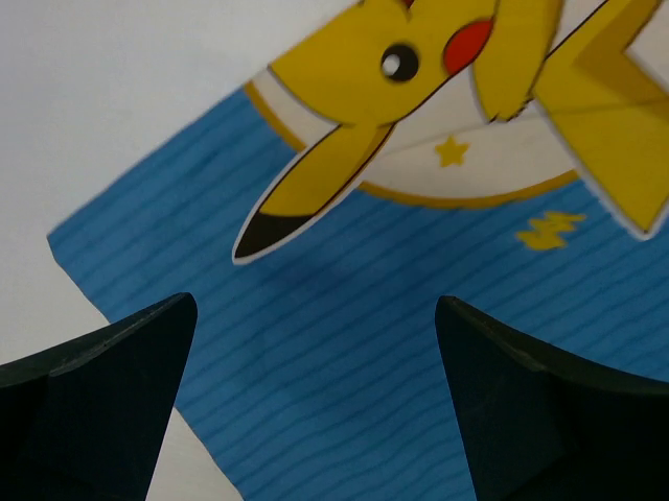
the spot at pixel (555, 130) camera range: 19 cm.
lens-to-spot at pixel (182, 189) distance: 21 cm.
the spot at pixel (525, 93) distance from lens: 19 cm.
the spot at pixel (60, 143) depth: 21 cm.
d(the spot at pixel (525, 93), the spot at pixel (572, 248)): 8 cm.
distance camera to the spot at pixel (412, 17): 19 cm.
